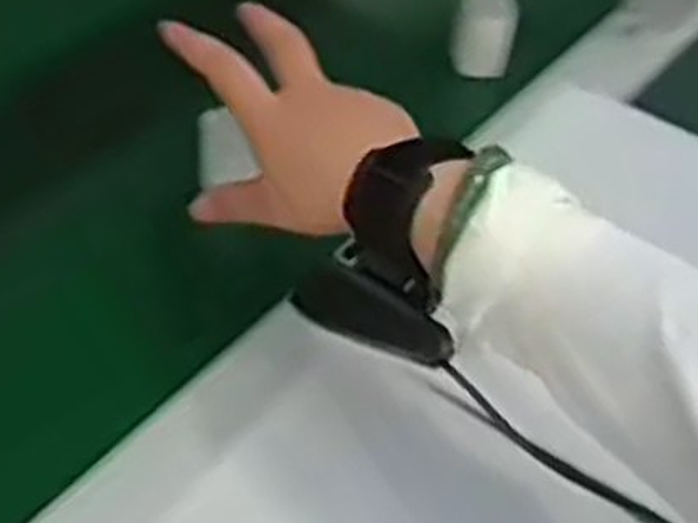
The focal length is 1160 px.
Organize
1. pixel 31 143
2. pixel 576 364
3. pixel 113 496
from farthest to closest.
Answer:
pixel 31 143 → pixel 113 496 → pixel 576 364

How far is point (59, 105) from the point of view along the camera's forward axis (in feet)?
2.68

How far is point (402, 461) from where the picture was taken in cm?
50.4

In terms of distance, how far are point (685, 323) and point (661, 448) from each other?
4.5 cm

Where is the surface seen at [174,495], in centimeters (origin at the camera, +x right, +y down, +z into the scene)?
(-7.6, 10.2, 49.7)

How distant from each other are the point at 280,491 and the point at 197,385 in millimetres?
60

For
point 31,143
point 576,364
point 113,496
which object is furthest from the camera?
point 31,143

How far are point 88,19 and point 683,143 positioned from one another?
41.0cm

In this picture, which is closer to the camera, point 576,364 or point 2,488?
point 576,364

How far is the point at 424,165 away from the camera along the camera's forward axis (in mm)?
481

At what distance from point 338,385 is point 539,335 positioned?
10.8cm

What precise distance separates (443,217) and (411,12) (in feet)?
1.89

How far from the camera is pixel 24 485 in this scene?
0.84 m

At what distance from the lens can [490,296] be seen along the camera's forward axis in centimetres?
45.1

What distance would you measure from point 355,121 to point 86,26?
34.9 cm

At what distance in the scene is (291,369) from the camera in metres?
0.51

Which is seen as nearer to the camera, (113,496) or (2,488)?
(113,496)

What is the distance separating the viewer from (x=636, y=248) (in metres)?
0.45

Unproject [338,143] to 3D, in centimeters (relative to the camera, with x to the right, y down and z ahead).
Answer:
(-0.5, -5.3, 52.9)

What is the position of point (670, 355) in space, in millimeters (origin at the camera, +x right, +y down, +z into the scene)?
(111, 33, 405)

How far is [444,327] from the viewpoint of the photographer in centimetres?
47.8

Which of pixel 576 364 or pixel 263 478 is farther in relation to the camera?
pixel 263 478

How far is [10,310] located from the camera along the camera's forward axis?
83.5 centimetres
